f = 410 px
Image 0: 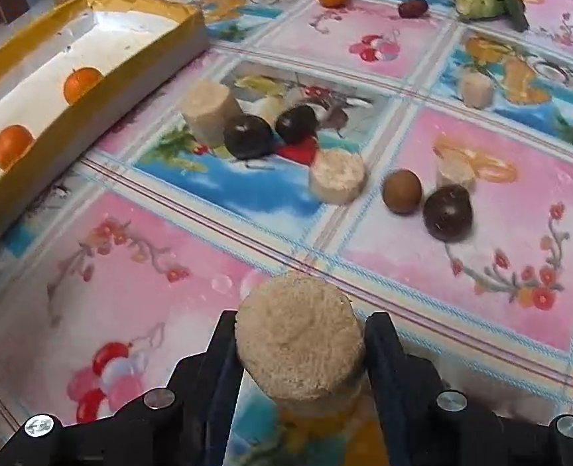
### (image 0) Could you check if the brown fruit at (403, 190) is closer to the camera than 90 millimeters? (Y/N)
N

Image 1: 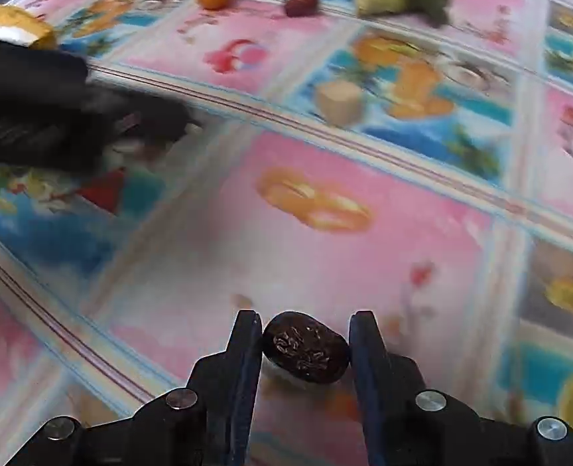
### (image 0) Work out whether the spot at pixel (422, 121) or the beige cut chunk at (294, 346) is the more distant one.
the spot at pixel (422, 121)

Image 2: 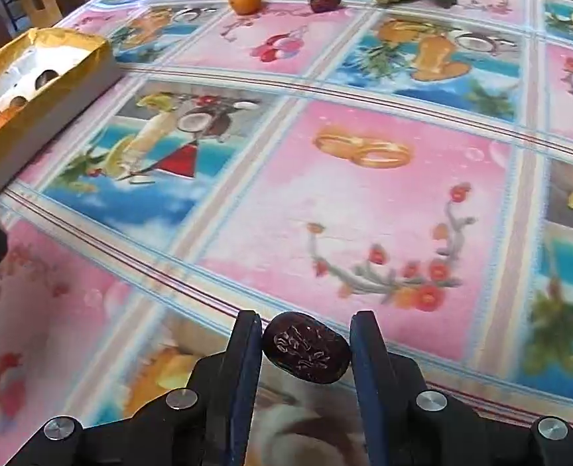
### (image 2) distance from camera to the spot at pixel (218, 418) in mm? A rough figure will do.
around 77 millimeters

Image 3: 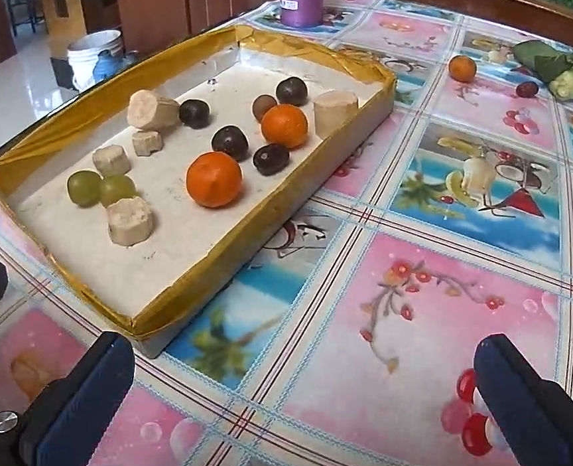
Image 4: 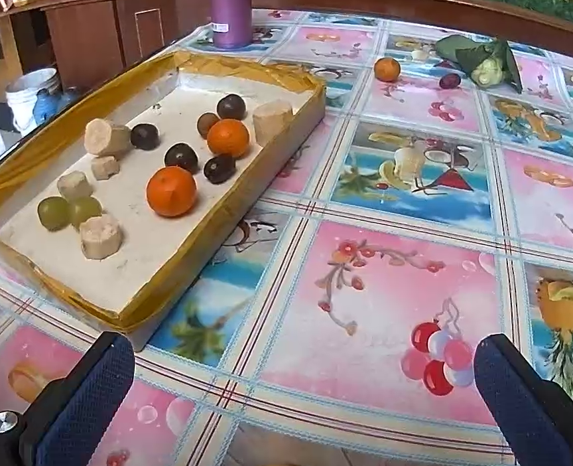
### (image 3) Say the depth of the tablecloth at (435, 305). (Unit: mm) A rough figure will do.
around 205 millimeters

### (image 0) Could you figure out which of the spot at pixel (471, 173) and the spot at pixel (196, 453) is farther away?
the spot at pixel (471, 173)

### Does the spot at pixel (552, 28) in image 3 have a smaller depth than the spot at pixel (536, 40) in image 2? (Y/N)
N

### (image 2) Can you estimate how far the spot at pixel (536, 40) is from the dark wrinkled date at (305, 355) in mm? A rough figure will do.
around 305 millimeters

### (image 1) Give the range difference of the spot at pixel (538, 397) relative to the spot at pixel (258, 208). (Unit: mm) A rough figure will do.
around -56 millimeters

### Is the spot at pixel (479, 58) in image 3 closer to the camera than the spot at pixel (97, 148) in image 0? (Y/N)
N

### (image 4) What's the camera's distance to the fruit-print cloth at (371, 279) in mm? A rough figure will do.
around 238 millimeters

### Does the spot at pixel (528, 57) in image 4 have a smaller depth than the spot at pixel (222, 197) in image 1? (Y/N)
N

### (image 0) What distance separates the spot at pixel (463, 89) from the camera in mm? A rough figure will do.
around 240 millimeters

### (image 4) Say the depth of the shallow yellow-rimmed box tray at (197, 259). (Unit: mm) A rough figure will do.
around 227 millimeters

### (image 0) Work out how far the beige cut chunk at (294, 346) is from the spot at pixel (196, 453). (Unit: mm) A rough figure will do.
around 43 millimeters

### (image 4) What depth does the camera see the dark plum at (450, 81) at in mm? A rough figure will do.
around 440 millimeters

